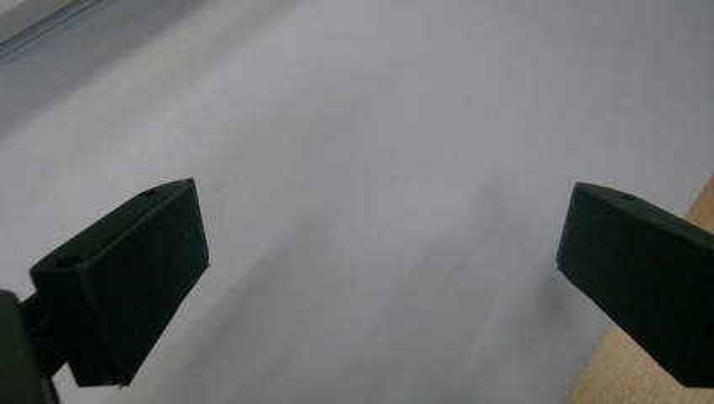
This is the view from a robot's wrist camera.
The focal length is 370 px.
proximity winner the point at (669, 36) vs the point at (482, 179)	point at (482, 179)
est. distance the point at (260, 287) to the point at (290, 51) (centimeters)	10.3
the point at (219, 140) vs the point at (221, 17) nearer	point at (219, 140)
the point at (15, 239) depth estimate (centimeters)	12.8
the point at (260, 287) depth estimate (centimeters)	11.9
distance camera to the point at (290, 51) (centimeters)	16.1
